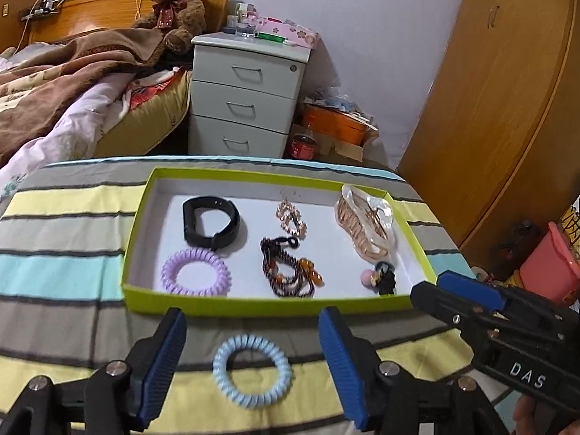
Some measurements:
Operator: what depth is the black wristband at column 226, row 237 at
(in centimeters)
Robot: 24.6 centimeters.
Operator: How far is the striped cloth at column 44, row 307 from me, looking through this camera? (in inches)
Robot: The depth is 7.1 inches.
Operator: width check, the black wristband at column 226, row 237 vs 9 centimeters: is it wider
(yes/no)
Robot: No.
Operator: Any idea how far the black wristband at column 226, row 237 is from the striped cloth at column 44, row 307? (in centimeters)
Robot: Looks like 17.0 centimeters.
